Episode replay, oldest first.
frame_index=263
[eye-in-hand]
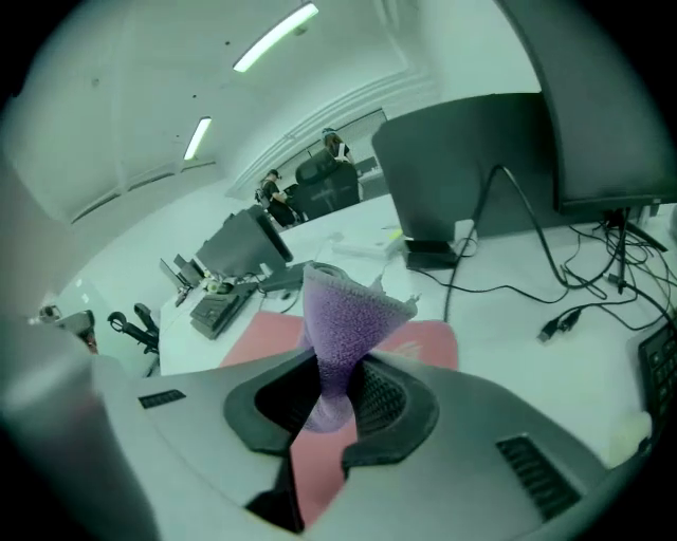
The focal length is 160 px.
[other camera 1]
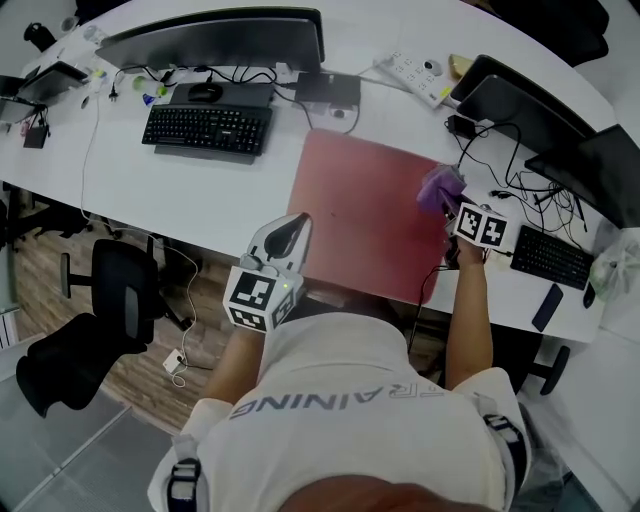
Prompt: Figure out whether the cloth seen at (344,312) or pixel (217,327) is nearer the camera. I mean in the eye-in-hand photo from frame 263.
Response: The cloth seen at (344,312)

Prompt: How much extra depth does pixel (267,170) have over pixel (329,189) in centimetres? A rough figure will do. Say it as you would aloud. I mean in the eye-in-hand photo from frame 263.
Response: Two hundred forty centimetres

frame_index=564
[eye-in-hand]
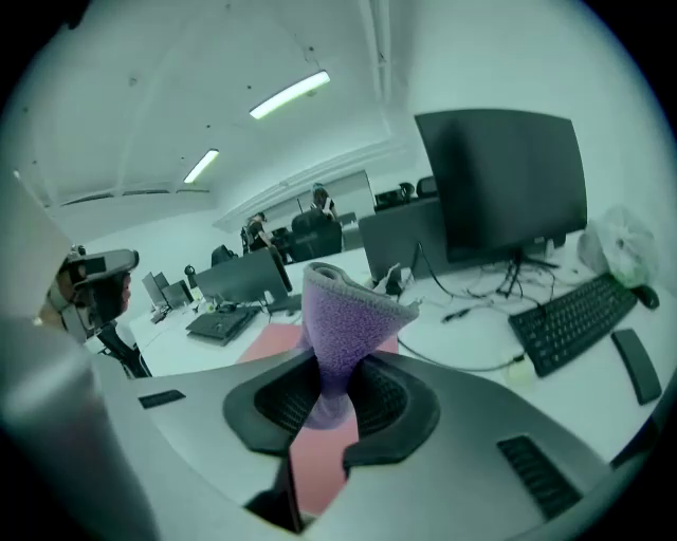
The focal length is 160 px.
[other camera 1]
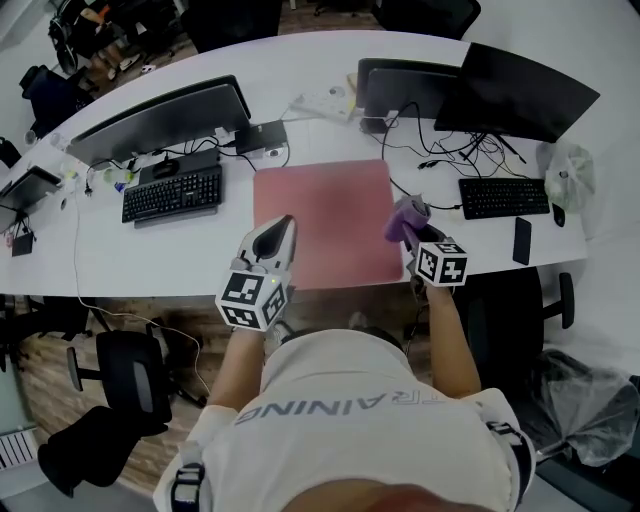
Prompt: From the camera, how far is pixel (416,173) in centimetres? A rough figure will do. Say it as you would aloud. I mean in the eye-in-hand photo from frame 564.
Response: Two hundred seventy-one centimetres

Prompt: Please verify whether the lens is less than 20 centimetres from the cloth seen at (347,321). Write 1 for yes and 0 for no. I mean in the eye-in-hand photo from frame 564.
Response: 1

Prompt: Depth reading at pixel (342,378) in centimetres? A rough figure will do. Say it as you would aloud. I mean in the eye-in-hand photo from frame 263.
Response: Nine centimetres

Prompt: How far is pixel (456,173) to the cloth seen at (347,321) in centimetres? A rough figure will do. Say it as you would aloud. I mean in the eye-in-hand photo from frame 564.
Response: Forty-one centimetres

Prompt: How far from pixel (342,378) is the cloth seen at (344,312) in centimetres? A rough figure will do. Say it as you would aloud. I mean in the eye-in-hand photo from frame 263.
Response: Four centimetres

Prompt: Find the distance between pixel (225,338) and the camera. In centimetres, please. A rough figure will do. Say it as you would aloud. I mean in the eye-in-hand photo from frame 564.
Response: Forty-nine centimetres

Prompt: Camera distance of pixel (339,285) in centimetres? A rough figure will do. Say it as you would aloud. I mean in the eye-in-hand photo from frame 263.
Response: Eight centimetres

